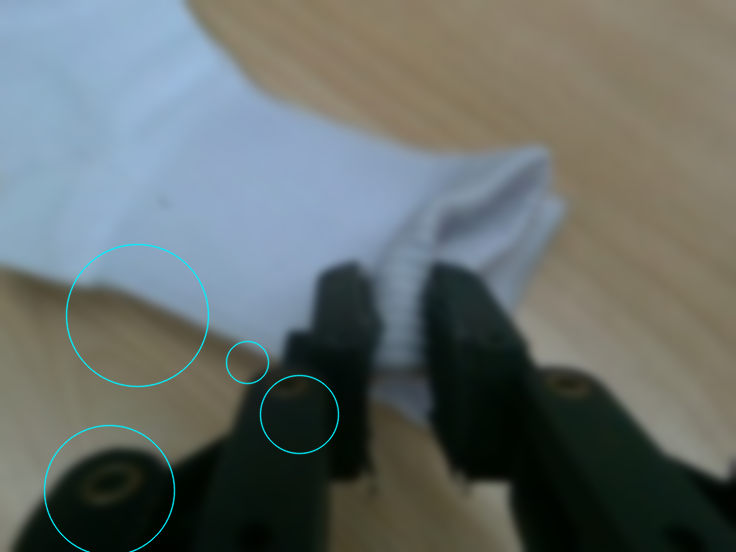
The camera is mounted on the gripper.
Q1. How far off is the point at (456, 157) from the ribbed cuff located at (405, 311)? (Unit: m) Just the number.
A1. 0.071

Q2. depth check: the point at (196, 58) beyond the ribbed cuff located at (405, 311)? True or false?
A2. True.

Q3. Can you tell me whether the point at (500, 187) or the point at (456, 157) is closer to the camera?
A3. point at (500, 187)

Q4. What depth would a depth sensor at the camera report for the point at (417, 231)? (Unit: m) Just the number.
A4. 0.110

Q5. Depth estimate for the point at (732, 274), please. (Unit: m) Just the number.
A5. 0.135

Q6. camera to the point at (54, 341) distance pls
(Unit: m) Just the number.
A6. 0.140

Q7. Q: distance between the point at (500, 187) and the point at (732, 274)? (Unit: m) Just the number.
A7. 0.069

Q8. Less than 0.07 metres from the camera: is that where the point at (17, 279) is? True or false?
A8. False.

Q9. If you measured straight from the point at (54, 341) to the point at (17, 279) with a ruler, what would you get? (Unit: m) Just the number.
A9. 0.025

